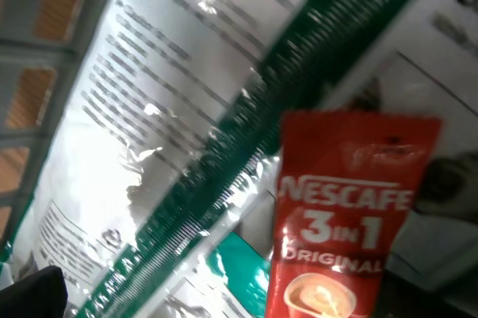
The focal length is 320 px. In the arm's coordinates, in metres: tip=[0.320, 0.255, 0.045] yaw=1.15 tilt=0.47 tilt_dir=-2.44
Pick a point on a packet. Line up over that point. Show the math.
Packet: at (355, 153)
Spot straight below the gripper: (225, 264)
Gap right in the picture: about 0.035 m
Gap up in the picture: about 0.043 m
Picture right, in the arm's axes = (cos(yaw), sin(yaw)) = (cos(1.15), sin(1.15)) = (0.408, 0.913)
Picture up, in the arm's axes = (-sin(yaw), cos(yaw)) = (-0.913, 0.408)
Move = gap right * picture right + gap up * picture up = 0.035 * (0.408, 0.913) + 0.043 * (-0.913, 0.408) = (-0.025, 0.049) m
Target = tip + move = (0.320, 0.255) + (-0.025, 0.049) = (0.295, 0.304) m
Distance to move = sqrt((-0.025)^2 + 0.049^2) = 0.055 m
Lined up before the move (within 0.02 m)? 0.055 >= 0.02, so no
